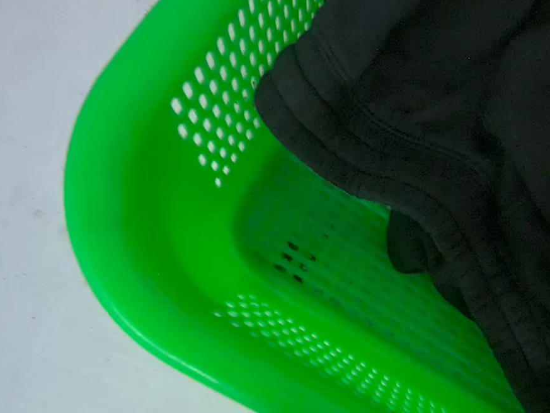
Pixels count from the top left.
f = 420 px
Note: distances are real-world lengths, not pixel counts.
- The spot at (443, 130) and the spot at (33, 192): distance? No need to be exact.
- 21 centimetres
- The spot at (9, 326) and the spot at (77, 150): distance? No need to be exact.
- 12 centimetres
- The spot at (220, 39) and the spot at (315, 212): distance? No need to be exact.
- 10 centimetres
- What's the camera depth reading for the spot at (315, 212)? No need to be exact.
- 25 centimetres
